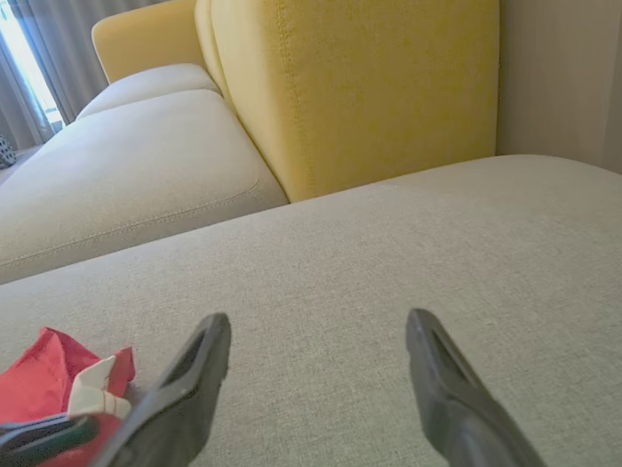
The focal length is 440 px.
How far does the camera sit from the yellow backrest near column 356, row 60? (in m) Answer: About 0.562 m
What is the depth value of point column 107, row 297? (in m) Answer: About 0.343 m
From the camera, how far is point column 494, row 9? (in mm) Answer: About 580 mm
